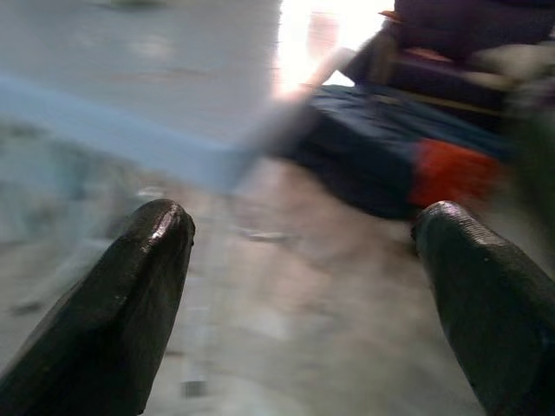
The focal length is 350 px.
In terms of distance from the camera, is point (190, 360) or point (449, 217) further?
point (190, 360)

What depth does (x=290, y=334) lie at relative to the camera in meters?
0.958

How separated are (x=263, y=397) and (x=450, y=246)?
2.868 ft

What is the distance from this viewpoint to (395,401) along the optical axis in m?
0.853

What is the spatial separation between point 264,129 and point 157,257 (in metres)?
0.228

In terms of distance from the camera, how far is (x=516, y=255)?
0.072m

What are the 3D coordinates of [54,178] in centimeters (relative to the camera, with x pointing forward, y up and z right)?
(92.8, 6.7, -59.6)

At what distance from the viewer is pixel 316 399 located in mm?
839

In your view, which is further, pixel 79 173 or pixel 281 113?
pixel 79 173

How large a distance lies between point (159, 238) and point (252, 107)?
0.247 meters

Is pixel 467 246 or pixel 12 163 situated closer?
pixel 467 246

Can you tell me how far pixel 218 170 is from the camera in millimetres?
251

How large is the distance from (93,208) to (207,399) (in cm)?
57.7

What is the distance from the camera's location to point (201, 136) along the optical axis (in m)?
0.252

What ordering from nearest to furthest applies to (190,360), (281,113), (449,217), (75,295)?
(75,295) → (449,217) → (281,113) → (190,360)

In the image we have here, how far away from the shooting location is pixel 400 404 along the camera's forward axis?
849 millimetres

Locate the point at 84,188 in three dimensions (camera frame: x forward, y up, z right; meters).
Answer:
(0.905, 0.038, -0.502)

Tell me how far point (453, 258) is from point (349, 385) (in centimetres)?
91.6

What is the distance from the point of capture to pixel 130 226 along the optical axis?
3.36 inches

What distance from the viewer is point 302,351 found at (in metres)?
0.923

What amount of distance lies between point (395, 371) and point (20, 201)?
1138 millimetres

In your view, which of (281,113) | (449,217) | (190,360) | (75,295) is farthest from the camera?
(190,360)

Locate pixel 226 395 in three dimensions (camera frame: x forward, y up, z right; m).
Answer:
(0.824, -0.455, -0.122)
